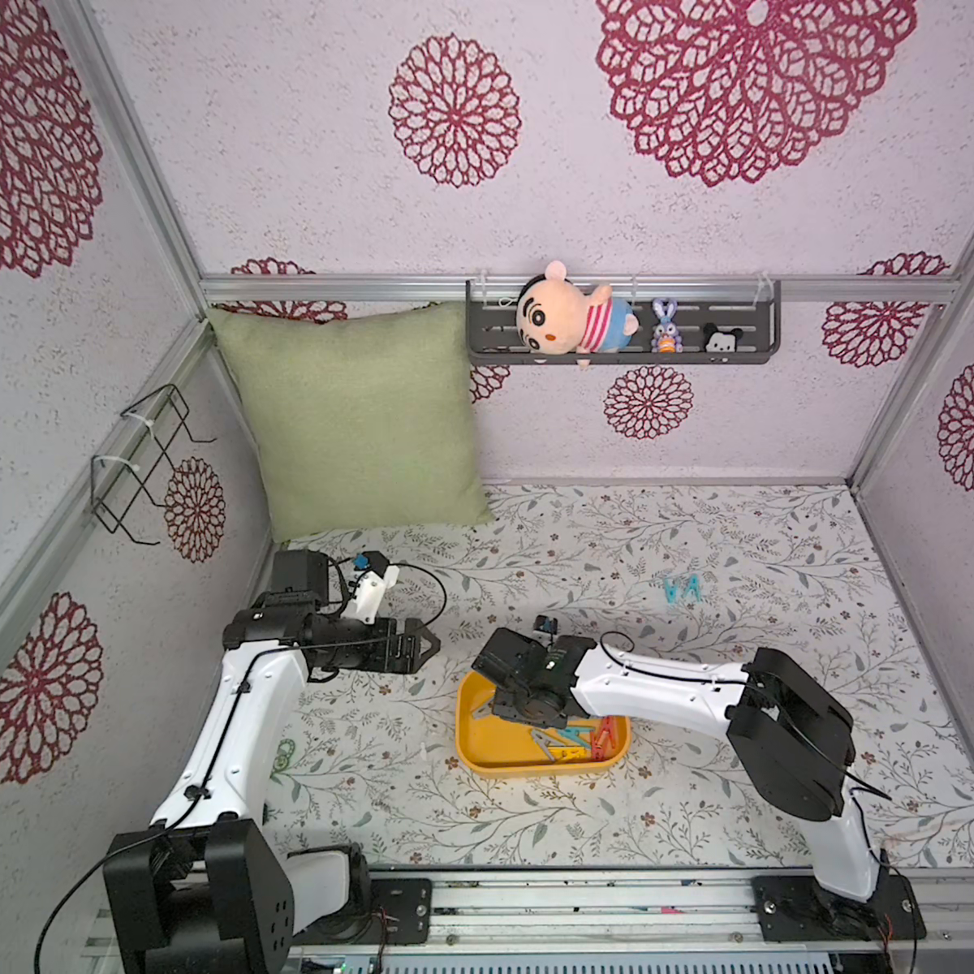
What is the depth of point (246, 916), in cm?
40.3
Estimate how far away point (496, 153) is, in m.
0.824
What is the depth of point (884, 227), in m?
0.906
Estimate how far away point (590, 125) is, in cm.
79.7
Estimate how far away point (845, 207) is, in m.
0.887
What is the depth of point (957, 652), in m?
1.006
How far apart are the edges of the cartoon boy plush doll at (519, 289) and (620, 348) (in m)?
0.170
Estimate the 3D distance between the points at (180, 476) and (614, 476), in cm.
79.8
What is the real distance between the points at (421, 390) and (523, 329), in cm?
19.8
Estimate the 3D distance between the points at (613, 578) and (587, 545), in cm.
9.1
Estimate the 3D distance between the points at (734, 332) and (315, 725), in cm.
88.8
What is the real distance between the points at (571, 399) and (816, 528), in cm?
53.7
